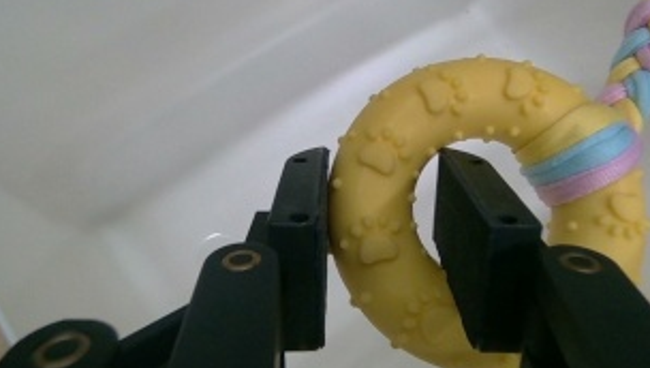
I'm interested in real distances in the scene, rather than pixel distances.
Query: What's the spatial distance between point (x=187, y=1) and point (x=251, y=152)?
Result: 2.9 inches
Query: Next, the distance between point (x=358, y=223) and point (x=167, y=225).
Result: 5.9 inches
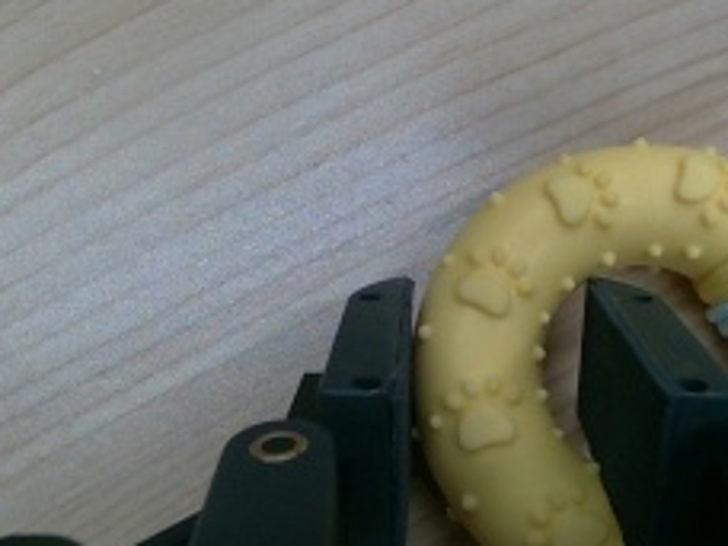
Query: What's the spatial distance between point (x=17, y=336) and point (x=582, y=381)?
Result: 3.5 inches
Query: Next, the distance between point (x=311, y=110) and point (x=62, y=215).
Result: 1.8 inches
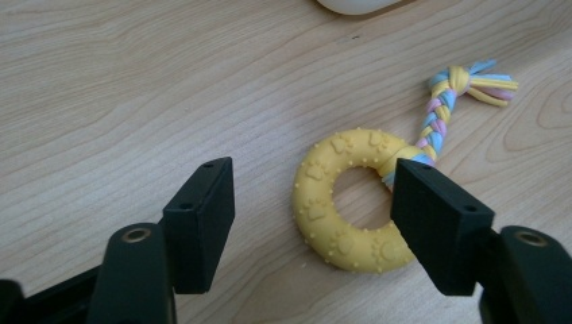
Query: What's the spatial distance between point (x=555, y=226) and point (x=279, y=39)?
Result: 7.4 inches
Query: Next, the distance between point (x=120, y=16) and point (x=217, y=284).
Result: 6.9 inches
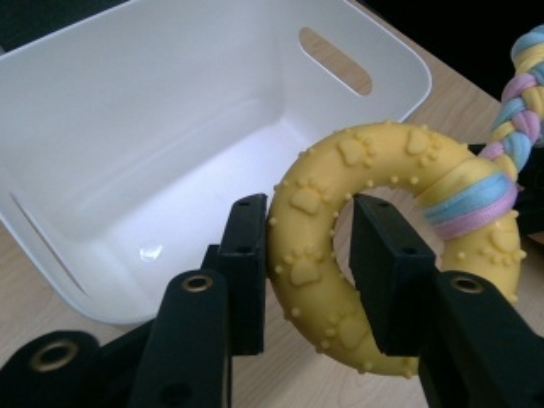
Query: What's the spatial distance between point (x=254, y=65) and point (x=238, y=376)?
Result: 11.1 inches
Query: Next, the distance between point (x=138, y=50) and point (x=28, y=332).
Result: 9.0 inches
